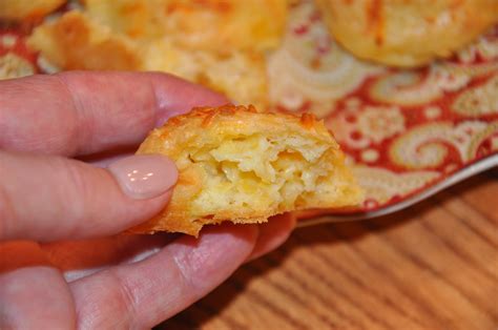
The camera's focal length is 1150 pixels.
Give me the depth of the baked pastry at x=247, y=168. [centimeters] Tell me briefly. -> The z-distance from the camera to the baked pastry at x=247, y=168 is 24.4 cm.
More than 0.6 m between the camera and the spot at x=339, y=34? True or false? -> False
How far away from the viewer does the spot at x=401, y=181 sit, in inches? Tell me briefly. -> The range from the camera to the spot at x=401, y=181 is 11.7 in.
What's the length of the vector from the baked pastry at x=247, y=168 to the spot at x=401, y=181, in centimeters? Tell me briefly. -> The 3D distance between the baked pastry at x=247, y=168 and the spot at x=401, y=181 comes to 6.7 cm.
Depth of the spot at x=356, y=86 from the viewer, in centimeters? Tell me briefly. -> The camera sees the spot at x=356, y=86 at a depth of 32.3 cm.
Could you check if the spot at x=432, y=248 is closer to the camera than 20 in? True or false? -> True
